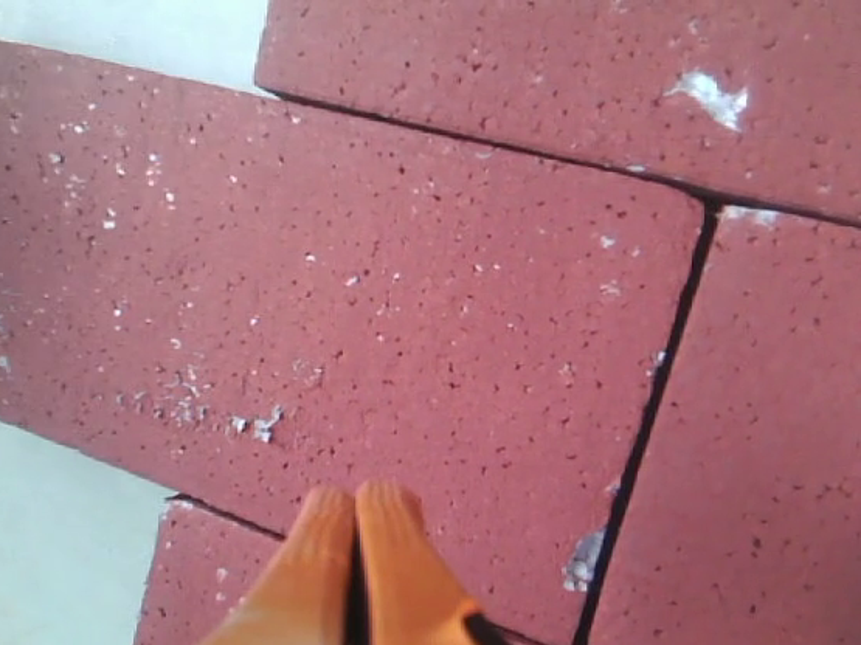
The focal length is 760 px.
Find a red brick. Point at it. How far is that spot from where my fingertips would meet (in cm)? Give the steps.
Where the fingertips would meet: pixel (359, 542), depth ~ 12.0 cm
Red brick: pixel (452, 309), depth ~ 20.0 cm
Forward = object depth - fingertip depth = 20.0 - 12.0 = 8.0 cm
Right of the fingertips ~ 2.4 cm
Down from the fingertips ~ -4.0 cm
Straight-line distance = sqrt(forward**2 + right**2 + down**2) = sqrt(8.0**2 + 2.4**2 + (-4.0)**2) = 9.3 cm
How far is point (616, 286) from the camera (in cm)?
18.6
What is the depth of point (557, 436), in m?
0.193
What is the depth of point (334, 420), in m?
0.214
